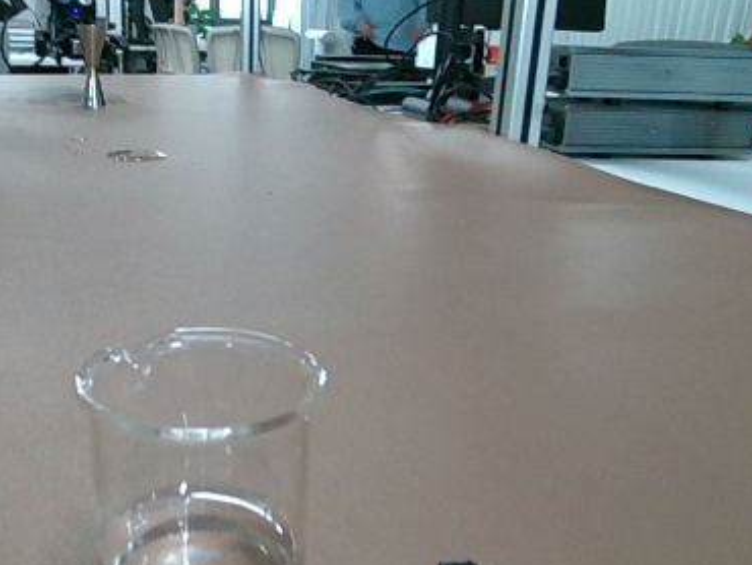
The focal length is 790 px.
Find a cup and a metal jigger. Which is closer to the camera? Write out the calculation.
Cup: pixel (200, 411), depth ~ 17.7 cm
Metal jigger: pixel (90, 31), depth ~ 114.8 cm
Depths: 17.7 < 114.8
Answer: cup
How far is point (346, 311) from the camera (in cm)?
36.8
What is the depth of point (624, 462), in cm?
24.5
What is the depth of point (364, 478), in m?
0.233
